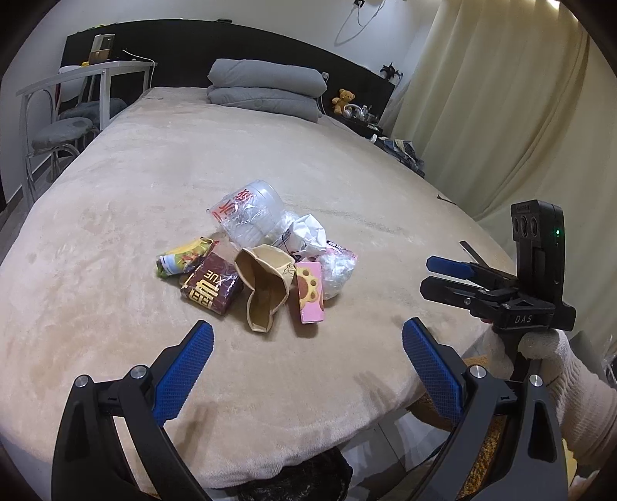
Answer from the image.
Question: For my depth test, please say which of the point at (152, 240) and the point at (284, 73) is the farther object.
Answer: The point at (284, 73).

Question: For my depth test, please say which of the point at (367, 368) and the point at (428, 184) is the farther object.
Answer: The point at (428, 184).

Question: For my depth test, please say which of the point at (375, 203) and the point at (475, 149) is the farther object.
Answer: The point at (475, 149).

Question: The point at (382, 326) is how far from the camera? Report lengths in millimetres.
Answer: Roughly 289mm.

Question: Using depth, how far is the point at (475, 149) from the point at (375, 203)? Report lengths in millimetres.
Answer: Roughly 1322mm.

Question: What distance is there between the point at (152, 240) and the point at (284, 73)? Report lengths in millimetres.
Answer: Roughly 1273mm.

